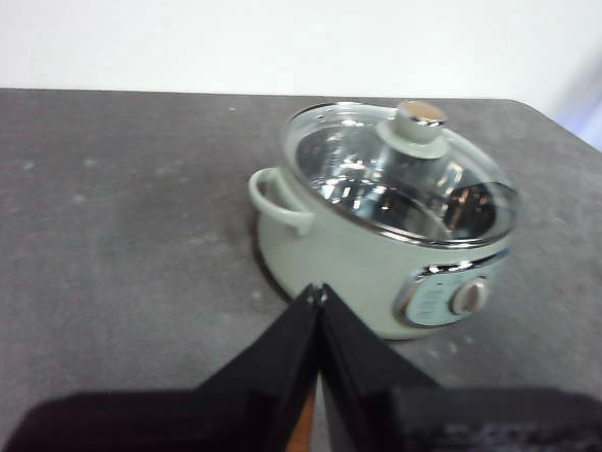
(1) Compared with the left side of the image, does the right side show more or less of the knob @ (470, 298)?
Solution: more
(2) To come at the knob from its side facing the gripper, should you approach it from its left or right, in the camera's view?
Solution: left
